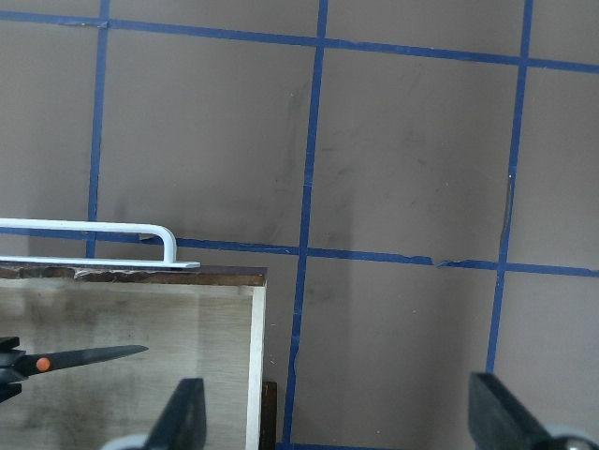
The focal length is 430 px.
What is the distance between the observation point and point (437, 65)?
498mm

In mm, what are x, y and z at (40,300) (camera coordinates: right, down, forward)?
(-227, 67, 370)

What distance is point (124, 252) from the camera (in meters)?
0.499

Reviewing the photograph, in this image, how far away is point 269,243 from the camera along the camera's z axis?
1.654 ft

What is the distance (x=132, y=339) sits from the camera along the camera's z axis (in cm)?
37.1

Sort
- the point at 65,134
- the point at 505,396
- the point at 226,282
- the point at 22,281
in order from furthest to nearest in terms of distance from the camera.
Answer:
the point at 65,134, the point at 22,281, the point at 226,282, the point at 505,396

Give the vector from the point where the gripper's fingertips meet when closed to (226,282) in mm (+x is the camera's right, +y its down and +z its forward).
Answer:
(-69, -15, 161)

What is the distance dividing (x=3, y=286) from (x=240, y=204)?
238 mm

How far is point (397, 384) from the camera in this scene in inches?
20.47

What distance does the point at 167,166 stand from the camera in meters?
0.494

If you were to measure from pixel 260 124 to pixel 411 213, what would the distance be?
0.667ft

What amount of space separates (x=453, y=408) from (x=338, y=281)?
21.0 cm

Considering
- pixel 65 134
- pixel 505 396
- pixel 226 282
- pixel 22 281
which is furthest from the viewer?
pixel 65 134

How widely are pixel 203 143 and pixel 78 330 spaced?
23.4 cm

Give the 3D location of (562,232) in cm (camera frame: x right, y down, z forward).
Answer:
(30.8, 1.3, 51.6)

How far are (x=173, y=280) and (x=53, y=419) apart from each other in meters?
0.181

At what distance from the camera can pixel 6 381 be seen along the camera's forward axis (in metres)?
0.318

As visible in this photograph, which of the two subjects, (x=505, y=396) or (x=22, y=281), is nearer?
(x=505, y=396)

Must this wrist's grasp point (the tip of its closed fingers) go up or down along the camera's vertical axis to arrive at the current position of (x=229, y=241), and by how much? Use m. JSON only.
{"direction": "up", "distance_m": 0.038}

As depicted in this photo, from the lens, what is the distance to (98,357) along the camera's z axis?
355 millimetres

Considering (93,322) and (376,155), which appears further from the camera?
(376,155)

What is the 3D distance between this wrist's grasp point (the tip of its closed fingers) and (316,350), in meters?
0.366

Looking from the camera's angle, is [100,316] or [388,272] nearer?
[100,316]

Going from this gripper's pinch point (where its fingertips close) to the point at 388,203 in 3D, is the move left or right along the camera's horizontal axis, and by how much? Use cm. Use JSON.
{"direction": "right", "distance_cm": 8.7}

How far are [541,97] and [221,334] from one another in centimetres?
44.5

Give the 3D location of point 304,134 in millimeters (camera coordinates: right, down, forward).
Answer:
(-1, -101, 498)

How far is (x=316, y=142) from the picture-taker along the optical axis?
499mm
